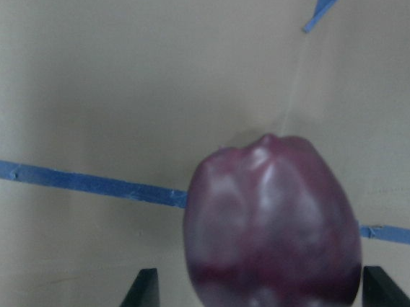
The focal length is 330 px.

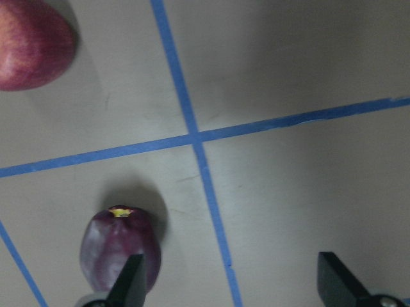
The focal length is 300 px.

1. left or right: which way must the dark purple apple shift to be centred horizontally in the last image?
right
